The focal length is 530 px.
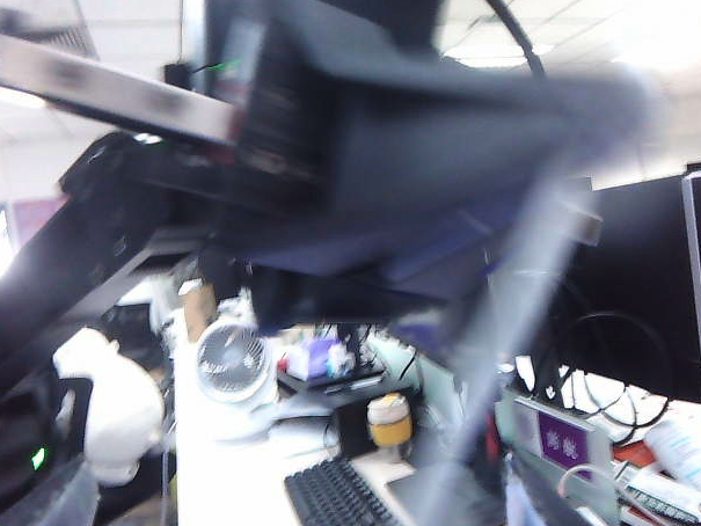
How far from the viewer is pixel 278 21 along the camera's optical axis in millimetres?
121

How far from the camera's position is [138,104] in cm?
12.3

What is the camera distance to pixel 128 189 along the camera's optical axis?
0.222 meters

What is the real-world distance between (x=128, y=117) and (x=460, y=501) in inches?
37.19

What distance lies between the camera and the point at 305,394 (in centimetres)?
133.3

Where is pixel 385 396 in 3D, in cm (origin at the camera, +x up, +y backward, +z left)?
(-30.5, -120.6, -7.9)

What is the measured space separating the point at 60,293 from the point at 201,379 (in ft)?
3.853

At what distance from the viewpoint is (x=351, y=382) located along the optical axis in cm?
134.5

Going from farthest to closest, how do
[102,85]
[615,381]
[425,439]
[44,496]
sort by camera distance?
[425,439] > [615,381] > [102,85] > [44,496]

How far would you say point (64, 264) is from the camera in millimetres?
258

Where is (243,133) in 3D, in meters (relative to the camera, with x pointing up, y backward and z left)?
(0.031, -0.124, 0.025)

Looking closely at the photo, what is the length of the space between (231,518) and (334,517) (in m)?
0.221

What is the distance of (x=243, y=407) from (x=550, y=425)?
79.2cm

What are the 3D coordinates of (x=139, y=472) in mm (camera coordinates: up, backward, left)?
(-727, -1855, 733)

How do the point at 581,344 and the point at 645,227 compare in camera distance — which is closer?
the point at 645,227

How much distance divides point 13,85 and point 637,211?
0.827 metres

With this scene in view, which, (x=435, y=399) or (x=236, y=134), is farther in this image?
(x=435, y=399)

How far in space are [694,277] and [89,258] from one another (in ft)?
2.446

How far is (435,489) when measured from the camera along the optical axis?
971 millimetres

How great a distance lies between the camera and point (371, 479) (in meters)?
1.063

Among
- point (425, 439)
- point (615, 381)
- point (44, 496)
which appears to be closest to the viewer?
point (44, 496)

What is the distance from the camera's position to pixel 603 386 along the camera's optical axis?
0.926m

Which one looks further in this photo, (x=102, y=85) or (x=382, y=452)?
(x=382, y=452)
